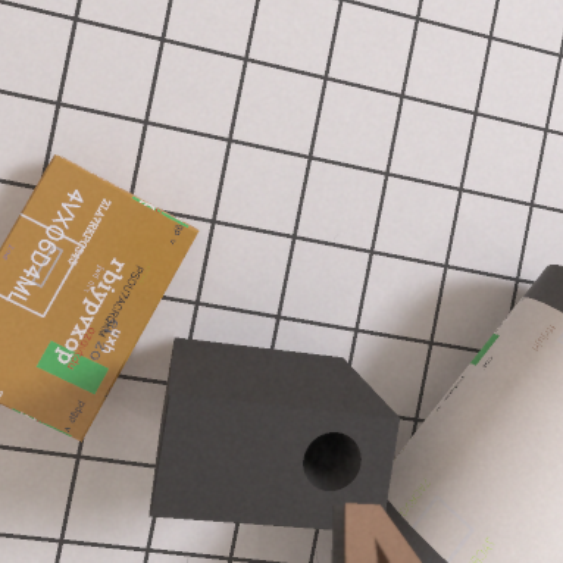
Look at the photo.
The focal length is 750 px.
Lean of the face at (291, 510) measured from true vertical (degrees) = 90
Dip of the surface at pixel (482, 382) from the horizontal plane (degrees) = 78
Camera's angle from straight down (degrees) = 10
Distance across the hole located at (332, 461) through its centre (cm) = 1.6
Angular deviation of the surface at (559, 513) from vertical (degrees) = 86
